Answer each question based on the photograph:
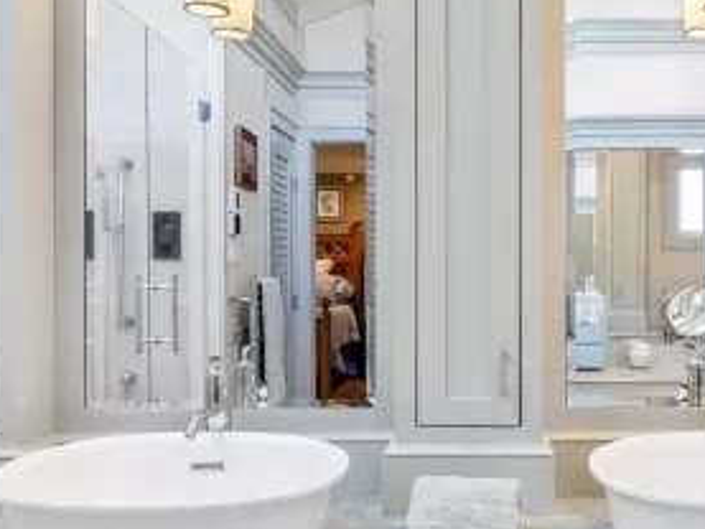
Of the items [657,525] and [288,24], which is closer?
[657,525]

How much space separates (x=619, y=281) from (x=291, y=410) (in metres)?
0.77

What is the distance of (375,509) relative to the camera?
1.90 metres

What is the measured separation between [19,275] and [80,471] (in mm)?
409

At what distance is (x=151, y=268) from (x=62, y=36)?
544 millimetres

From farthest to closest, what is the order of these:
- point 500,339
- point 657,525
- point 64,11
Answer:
point 64,11
point 500,339
point 657,525

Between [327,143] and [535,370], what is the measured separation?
0.68 m

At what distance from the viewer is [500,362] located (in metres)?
1.82

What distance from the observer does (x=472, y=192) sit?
182 centimetres

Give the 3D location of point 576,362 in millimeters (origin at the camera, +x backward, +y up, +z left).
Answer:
(-2022, -216, -498)

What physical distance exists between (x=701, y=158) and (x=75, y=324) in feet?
4.65

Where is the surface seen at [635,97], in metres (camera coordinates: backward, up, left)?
(-1.98, 0.36, -0.62)

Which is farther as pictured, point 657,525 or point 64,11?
point 64,11

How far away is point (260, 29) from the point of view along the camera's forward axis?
2.08 m

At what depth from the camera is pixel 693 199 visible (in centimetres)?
198

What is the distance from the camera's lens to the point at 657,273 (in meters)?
1.98

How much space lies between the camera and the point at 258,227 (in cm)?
207

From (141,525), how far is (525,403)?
2.43 feet

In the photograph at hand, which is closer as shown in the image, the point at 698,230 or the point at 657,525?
the point at 657,525

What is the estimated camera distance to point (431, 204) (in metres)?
1.83

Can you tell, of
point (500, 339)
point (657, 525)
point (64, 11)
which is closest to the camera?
point (657, 525)

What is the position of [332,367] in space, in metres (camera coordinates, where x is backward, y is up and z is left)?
(-2.09, -0.23, 0.04)

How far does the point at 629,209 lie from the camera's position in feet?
6.50
